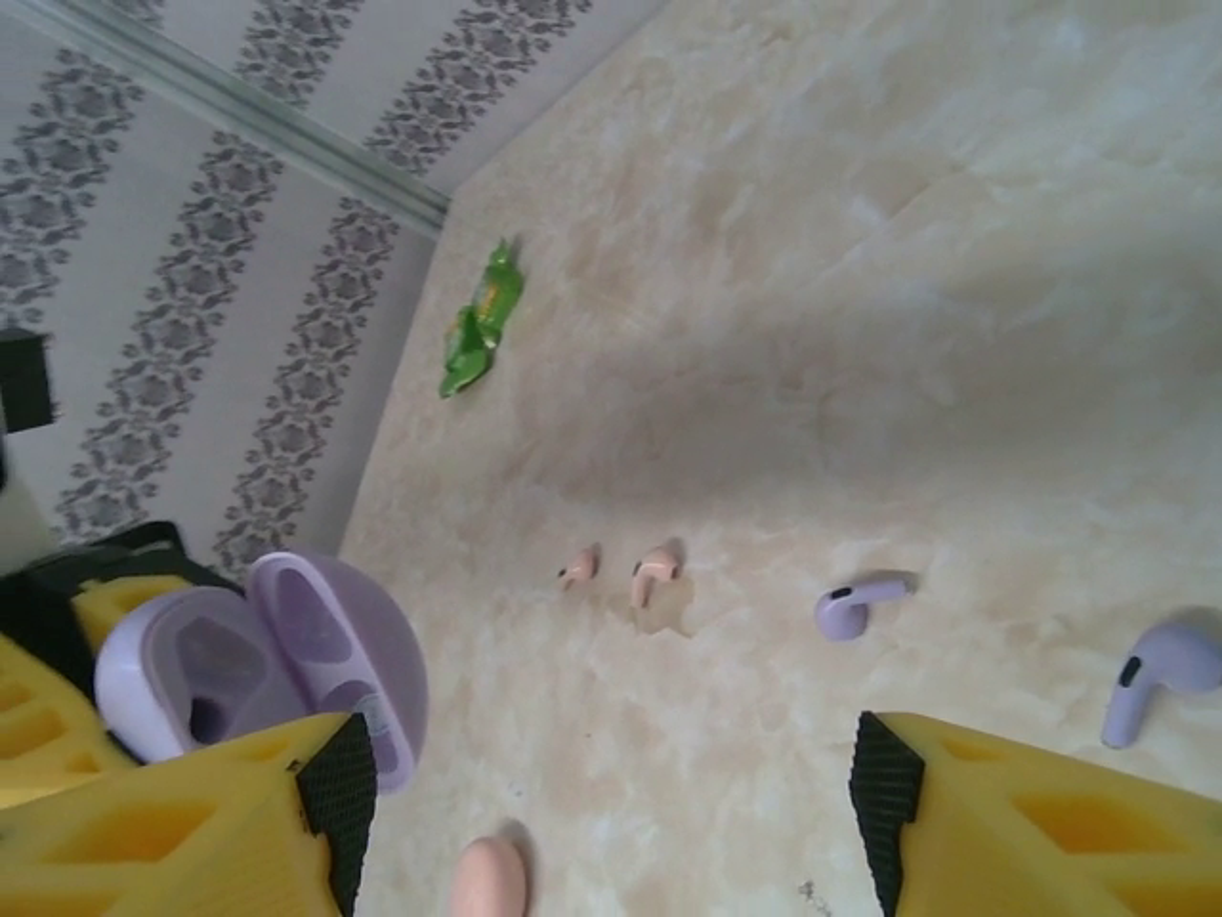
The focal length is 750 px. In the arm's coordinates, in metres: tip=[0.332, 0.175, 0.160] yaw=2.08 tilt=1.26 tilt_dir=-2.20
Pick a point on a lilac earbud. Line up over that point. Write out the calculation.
Lilac earbud: at (1173, 654)
Spot straight below the gripper: (1131, 845)
Gap right in the image: about 0.026 m
Gap up in the image: about 0.035 m
Image right, in the arm's axes = (cos(yaw), sin(yaw)) = (cos(2.08), sin(2.08)) = (-0.487, 0.873)
Image up, in the arm's axes = (-sin(yaw), cos(yaw)) = (-0.873, -0.487)
Move = gap right * image right + gap up * image up = 0.026 * (-0.487, 0.873) + 0.035 * (-0.873, -0.487) = (-0.043, 0.006) m
New position = tip + move = (0.332, 0.175) + (-0.043, 0.006) = (0.289, 0.181) m
Distance to move = sqrt((-0.043)^2 + 0.006^2) = 0.043 m
Lined up before the move (within 0.02 m)? 0.043 >= 0.02, so no
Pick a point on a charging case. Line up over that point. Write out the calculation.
Charging case: at (205, 667)
Spot straight below the gripper: (1131, 845)
Gap right in the image: about -0.062 m
Gap up in the image: about 0.020 m
Image right, in the arm's axes = (cos(yaw), sin(yaw)) = (cos(2.08), sin(2.08)) = (-0.487, 0.873)
Image up, in the arm's axes = (-sin(yaw), cos(yaw)) = (-0.873, -0.487)
Move = gap right * image right + gap up * image up = -0.062 * (-0.487, 0.873) + 0.020 * (-0.873, -0.487) = (0.013, -0.064) m
New position = tip + move = (0.332, 0.175) + (0.013, -0.064) = (0.345, 0.111) m
Distance to move = sqrt(0.013^2 + (-0.064)^2) = 0.065 m
Lined up before the move (within 0.02 m)? 0.065 >= 0.02, so no
